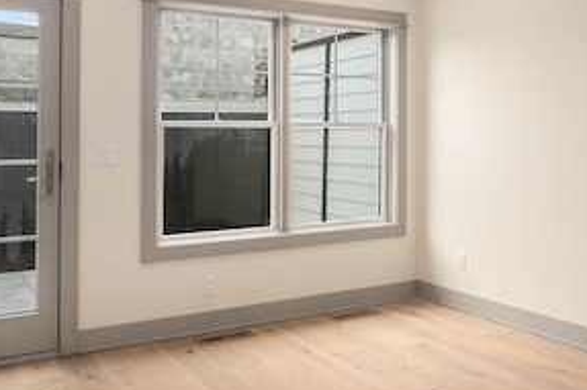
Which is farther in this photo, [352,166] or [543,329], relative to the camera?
[352,166]

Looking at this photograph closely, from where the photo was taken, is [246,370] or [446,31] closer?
[246,370]

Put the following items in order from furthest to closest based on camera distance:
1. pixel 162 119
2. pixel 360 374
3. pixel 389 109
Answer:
1. pixel 389 109
2. pixel 162 119
3. pixel 360 374

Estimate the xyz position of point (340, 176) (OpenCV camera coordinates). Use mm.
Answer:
(367, -149, 5108)

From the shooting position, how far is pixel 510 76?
4.27 meters

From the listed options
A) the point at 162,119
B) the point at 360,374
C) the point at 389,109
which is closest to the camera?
the point at 360,374

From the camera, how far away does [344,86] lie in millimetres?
5005

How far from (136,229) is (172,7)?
1401 millimetres

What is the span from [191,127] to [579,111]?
243cm

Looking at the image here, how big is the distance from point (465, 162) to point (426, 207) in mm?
557

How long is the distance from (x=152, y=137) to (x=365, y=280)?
1886 mm

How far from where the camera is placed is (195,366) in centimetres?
383

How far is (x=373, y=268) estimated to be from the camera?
5025 millimetres

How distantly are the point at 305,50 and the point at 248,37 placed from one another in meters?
0.50

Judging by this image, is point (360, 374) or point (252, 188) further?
point (252, 188)

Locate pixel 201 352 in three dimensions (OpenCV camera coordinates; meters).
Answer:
(-0.52, 0.90, 4.06)

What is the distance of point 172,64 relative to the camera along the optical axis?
433 cm

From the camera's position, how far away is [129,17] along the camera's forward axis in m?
4.06

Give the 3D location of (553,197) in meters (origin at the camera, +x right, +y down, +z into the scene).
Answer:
(1.60, 0.01, 4.03)

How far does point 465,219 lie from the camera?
4.71 meters

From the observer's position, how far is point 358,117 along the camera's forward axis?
16.6ft

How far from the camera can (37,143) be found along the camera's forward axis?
3938mm

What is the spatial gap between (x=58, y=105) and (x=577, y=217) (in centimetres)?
310
